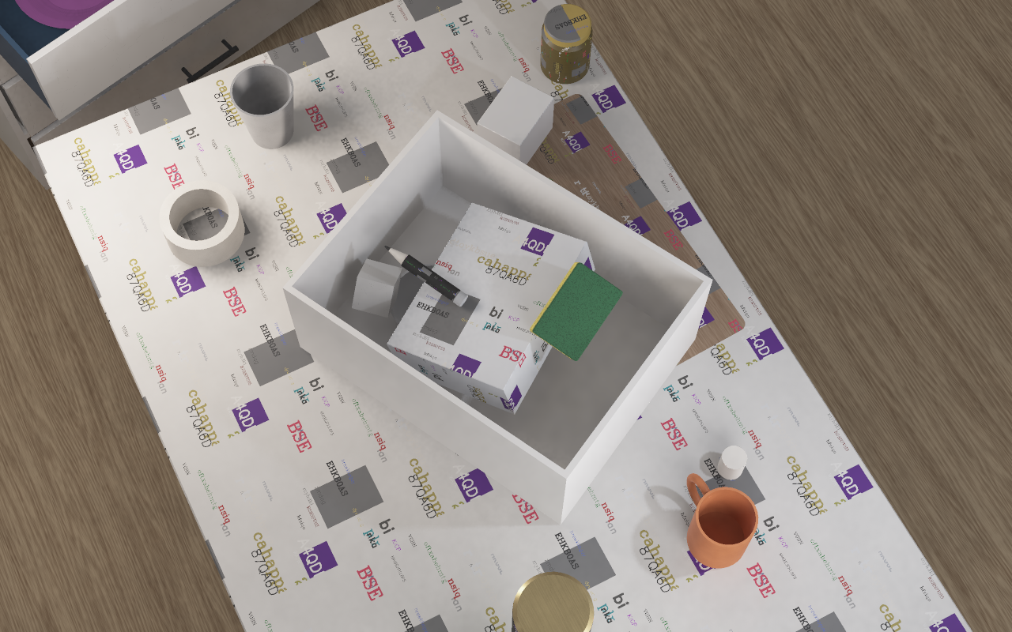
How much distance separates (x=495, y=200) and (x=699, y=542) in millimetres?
512

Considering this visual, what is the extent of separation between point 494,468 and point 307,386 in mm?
267

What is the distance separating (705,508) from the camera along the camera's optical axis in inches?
69.24

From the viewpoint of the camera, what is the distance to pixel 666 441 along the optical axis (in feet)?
5.990

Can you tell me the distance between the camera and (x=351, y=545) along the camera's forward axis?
69.61 inches

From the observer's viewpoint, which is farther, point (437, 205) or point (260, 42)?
point (260, 42)

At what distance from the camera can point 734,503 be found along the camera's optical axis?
174.0 cm

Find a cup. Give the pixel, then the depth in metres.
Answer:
[265, 98], 1.992 metres

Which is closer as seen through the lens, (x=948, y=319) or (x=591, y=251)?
(x=591, y=251)

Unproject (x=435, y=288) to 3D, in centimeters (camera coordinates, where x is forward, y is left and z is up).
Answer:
(176.6, 8.4, 3.2)

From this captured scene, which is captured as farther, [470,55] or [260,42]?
[260,42]

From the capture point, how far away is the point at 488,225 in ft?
5.982

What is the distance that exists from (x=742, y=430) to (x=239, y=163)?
75.0 centimetres

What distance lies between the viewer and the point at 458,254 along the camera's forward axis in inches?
71.31

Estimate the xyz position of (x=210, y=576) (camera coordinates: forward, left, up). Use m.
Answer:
(2.443, 0.486, -0.428)

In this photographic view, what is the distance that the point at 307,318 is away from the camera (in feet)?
5.774

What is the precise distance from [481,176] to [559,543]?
470mm

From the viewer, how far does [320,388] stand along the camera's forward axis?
185.3 cm
